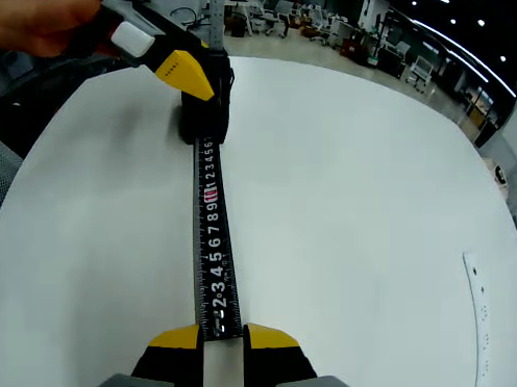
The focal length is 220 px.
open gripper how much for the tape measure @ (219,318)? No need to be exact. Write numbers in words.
Two centimetres
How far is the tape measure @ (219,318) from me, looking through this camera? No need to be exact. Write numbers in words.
Twelve centimetres
